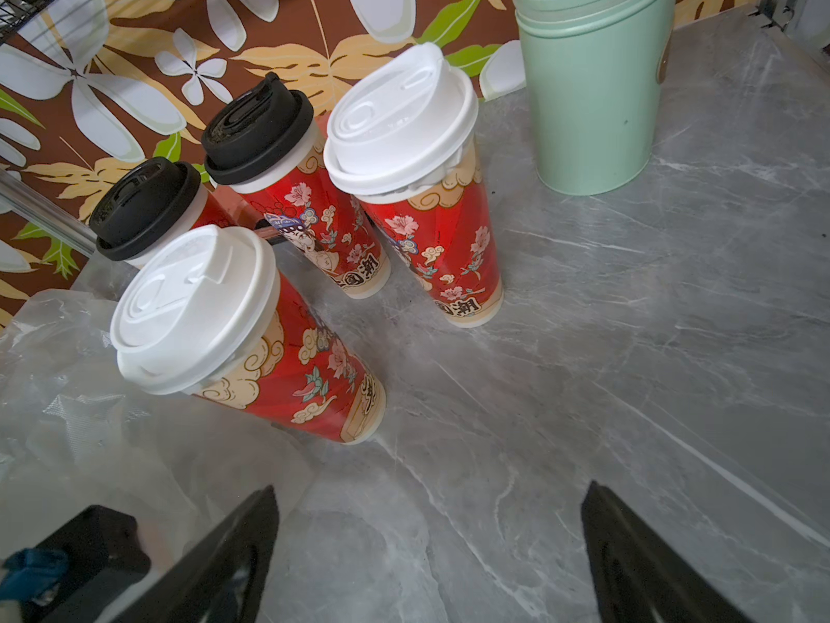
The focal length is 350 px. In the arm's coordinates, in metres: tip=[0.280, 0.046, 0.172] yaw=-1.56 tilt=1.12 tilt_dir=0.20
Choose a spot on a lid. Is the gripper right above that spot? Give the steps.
Lid: pixel (255, 131)
Going straight down, the gripper lands at: (518, 550)
Gap right in the picture ~ -0.109 m
Gap up in the picture ~ 0.208 m
Picture right, in the arm's axes = (cos(yaw), sin(yaw)) = (cos(-1.56), sin(-1.56)) = (0.011, -1.000)
Picture up, in the arm's axes = (-sin(yaw), cos(yaw)) = (1.000, 0.011)
Move = gap right * picture right + gap up * picture up = -0.109 * (0.011, -1.000) + 0.208 * (1.000, 0.011) = (0.207, 0.111) m
New position = tip + move = (0.280, 0.046) + (0.207, 0.111) = (0.487, 0.157) m
Length of the move = sqrt(0.207**2 + 0.111**2) = 0.235 m
Lined up (within 0.02 m)? 0.235 >= 0.02, so no
